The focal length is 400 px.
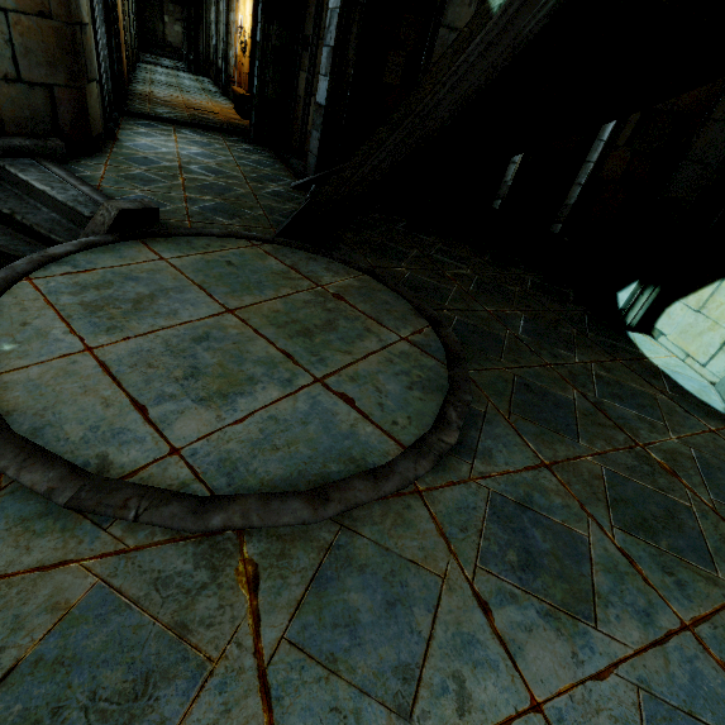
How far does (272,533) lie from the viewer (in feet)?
5.90

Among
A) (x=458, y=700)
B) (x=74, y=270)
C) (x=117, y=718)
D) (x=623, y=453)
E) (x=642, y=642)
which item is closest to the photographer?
(x=117, y=718)

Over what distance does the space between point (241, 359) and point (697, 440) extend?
3.50 m

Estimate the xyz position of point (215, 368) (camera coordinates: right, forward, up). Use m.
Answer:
(-0.95, 2.58, -0.04)

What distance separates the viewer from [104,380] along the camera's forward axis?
2280 millimetres

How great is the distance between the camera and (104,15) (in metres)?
6.83

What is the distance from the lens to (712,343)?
4.12 m

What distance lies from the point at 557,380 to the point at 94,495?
3.32 m

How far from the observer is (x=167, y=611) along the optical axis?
1.47 meters

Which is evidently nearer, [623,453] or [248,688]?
[248,688]

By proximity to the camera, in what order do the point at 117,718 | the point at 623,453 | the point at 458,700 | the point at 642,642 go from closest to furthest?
the point at 117,718 < the point at 458,700 < the point at 642,642 < the point at 623,453

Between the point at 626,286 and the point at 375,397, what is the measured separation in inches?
140

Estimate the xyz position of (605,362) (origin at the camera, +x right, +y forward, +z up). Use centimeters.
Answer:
(232, 395, 0)

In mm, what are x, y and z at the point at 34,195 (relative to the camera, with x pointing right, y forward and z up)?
(-3607, 4323, 1836)

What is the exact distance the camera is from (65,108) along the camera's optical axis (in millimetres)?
4968

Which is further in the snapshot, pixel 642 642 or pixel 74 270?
pixel 74 270

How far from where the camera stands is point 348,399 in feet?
8.68

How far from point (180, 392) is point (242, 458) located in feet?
2.00

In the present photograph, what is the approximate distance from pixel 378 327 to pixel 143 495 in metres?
2.24

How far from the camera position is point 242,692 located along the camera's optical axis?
1.34 m

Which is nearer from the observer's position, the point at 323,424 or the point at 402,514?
the point at 402,514

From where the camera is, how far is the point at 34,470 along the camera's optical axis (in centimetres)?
174

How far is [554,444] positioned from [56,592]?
108 inches
